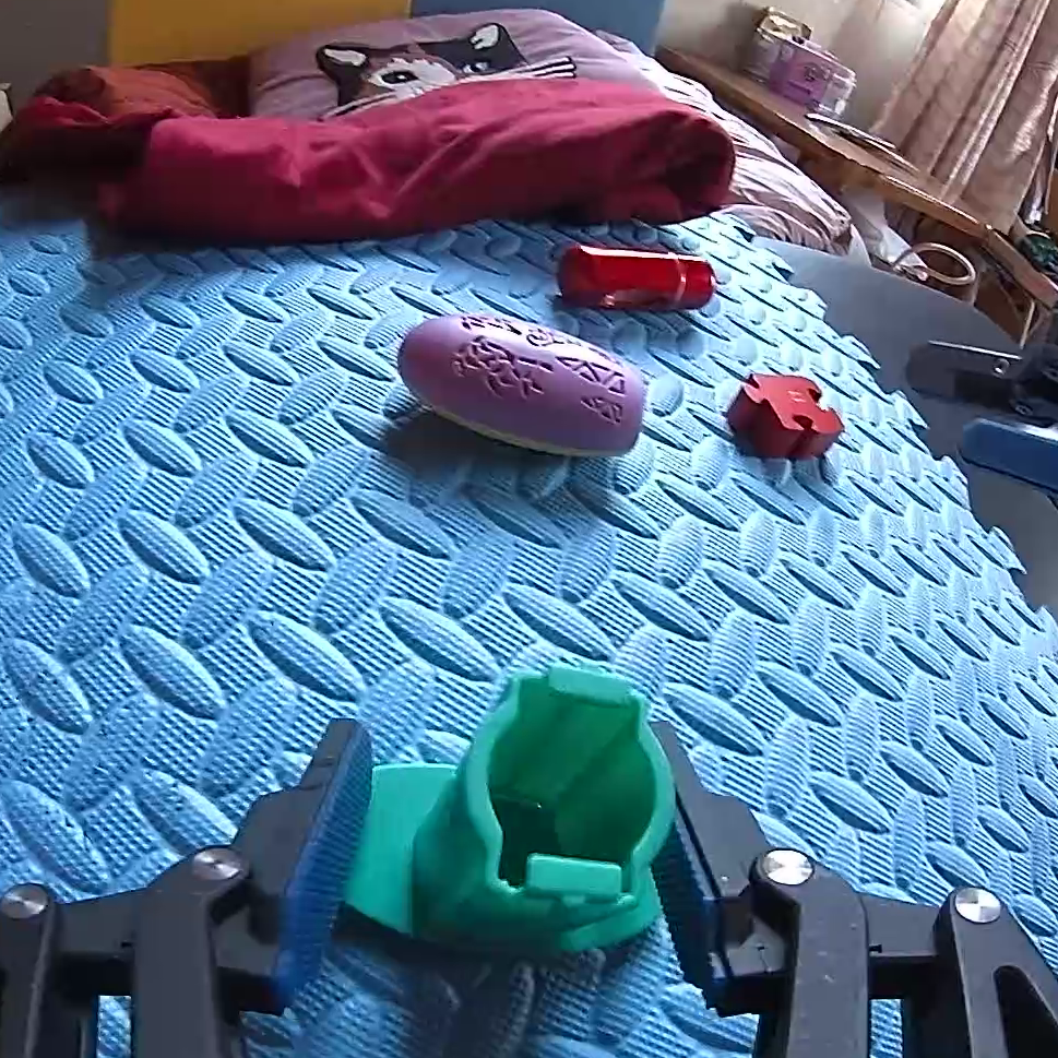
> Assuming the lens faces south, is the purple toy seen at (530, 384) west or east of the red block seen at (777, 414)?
East.
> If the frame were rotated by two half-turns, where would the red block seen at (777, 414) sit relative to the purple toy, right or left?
Right.
